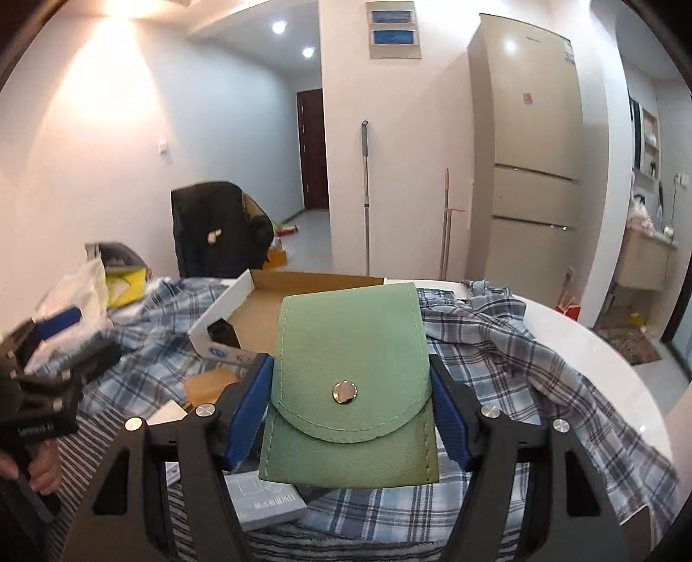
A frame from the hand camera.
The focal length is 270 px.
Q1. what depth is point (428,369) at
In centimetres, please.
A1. 10cm

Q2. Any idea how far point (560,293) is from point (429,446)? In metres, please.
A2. 1.59m

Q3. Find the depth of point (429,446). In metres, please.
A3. 0.08m

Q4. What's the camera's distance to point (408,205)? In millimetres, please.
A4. 1591mm

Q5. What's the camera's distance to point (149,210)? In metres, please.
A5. 1.51m

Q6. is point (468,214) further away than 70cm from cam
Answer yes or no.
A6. yes

